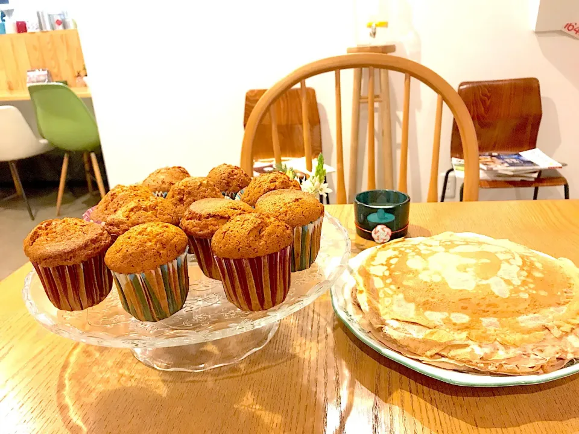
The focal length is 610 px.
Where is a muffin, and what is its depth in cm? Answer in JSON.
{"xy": [150, 270], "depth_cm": 50.9}
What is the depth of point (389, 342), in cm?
51.3
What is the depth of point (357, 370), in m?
0.515
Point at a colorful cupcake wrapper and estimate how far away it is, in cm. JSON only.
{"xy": [76, 283], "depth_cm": 52.6}
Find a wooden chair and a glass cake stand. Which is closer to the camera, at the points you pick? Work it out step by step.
Wooden chair: pixel (373, 64), depth ≈ 96.1 cm
Glass cake stand: pixel (198, 316), depth ≈ 53.5 cm
Compare the depths: 53.5 < 96.1
Closer: glass cake stand
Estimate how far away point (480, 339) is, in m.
0.485
